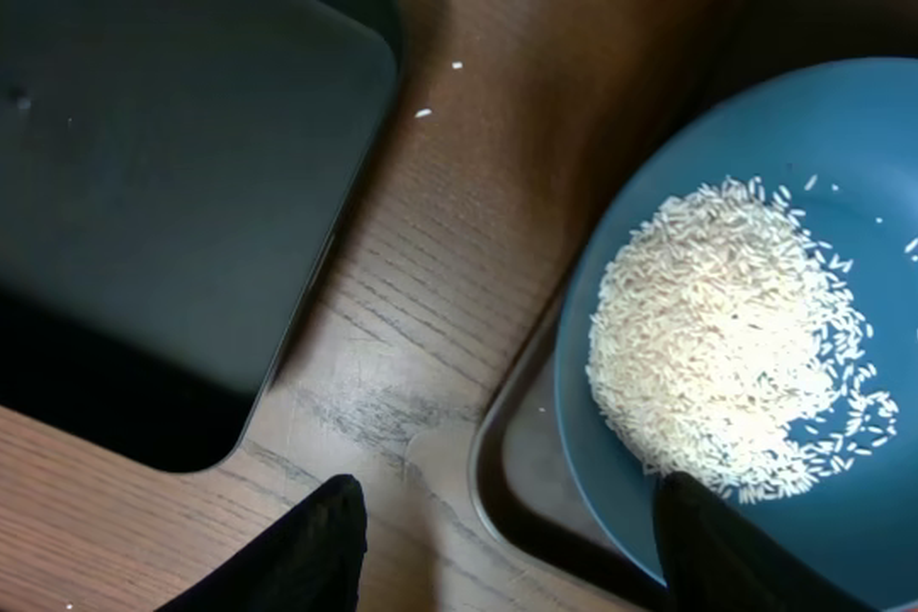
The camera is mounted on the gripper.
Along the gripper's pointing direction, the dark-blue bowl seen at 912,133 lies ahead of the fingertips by 13 centimeters.
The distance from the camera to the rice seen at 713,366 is 23 centimeters.
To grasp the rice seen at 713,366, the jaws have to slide right.
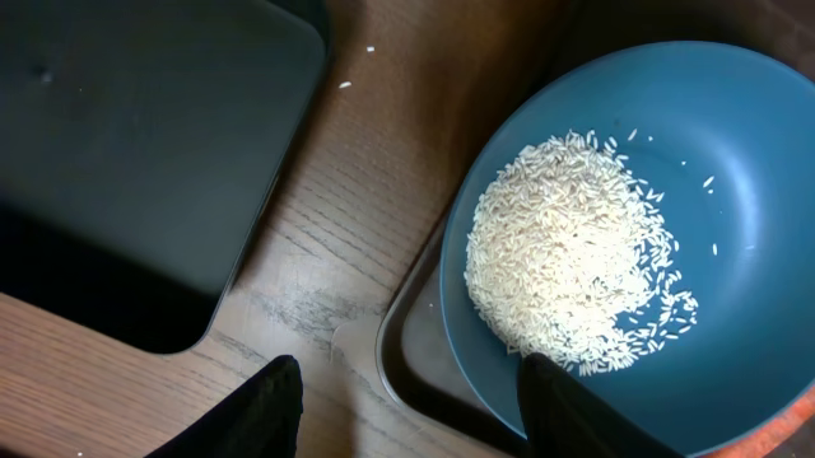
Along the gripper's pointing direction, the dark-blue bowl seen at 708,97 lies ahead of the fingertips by 13 centimeters.
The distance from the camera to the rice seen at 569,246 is 22 centimeters.
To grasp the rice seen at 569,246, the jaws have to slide right.
